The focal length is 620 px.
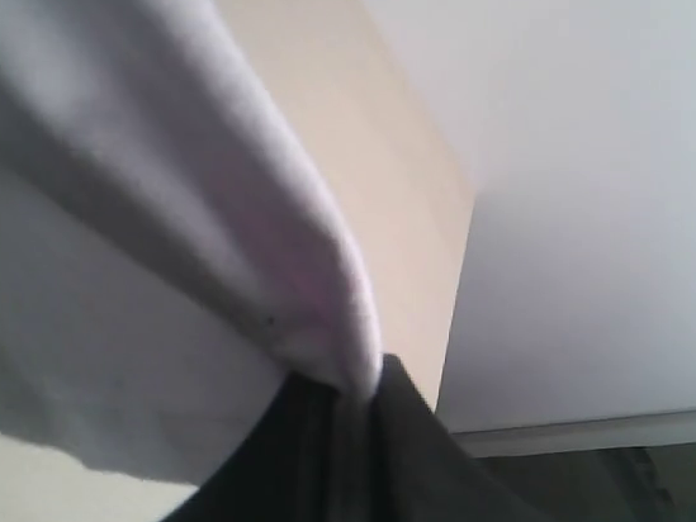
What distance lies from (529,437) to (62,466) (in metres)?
1.062

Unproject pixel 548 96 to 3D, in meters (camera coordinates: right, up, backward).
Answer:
(0.238, 0.195, -0.739)

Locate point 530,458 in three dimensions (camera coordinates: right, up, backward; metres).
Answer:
(0.397, -0.427, -1.397)

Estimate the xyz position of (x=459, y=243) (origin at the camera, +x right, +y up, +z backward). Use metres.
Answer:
(0.145, 0.023, -0.815)

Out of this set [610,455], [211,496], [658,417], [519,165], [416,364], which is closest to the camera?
[211,496]

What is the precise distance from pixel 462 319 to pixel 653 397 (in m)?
0.335

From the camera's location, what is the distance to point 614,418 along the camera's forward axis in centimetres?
113.0

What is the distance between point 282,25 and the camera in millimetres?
589

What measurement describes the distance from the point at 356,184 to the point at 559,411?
29.38 inches

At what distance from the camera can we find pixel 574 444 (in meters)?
1.182

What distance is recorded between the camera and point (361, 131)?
2.203ft

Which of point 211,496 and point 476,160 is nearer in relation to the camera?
point 211,496

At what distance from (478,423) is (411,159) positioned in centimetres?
72.7

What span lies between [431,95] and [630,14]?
0.240m

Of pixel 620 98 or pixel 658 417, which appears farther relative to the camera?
pixel 658 417

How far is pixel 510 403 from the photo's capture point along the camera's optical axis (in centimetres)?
120.7

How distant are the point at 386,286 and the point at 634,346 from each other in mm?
549

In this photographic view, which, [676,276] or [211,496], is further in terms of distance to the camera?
[676,276]

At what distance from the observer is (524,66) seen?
721 millimetres

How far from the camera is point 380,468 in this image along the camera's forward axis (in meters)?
0.083

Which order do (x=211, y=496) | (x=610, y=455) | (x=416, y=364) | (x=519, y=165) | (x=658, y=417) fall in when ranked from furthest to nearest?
(x=610, y=455)
(x=658, y=417)
(x=519, y=165)
(x=416, y=364)
(x=211, y=496)

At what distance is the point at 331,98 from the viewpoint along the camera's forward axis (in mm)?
636

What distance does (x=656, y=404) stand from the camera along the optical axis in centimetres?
107.5
